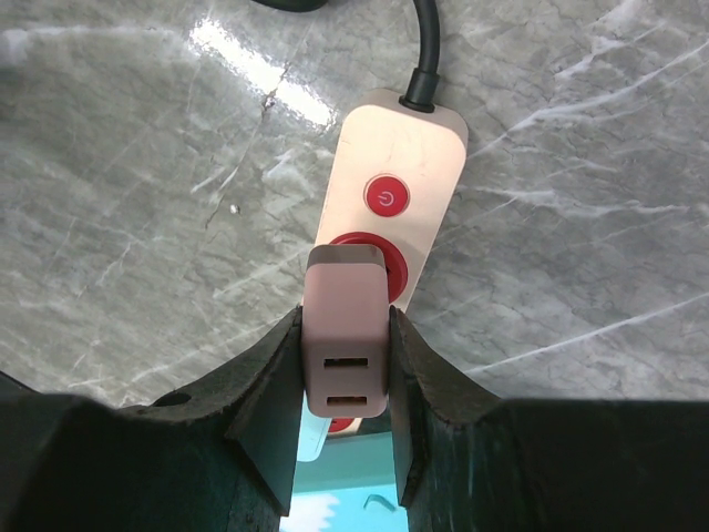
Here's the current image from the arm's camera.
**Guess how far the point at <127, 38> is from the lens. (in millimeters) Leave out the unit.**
184

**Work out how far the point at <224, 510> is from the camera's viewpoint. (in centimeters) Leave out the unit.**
6.5

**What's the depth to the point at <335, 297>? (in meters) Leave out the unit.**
0.131

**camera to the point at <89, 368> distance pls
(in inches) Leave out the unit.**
12.2

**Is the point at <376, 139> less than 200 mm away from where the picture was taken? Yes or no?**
Yes.

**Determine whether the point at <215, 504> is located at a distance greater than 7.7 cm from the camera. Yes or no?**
No.

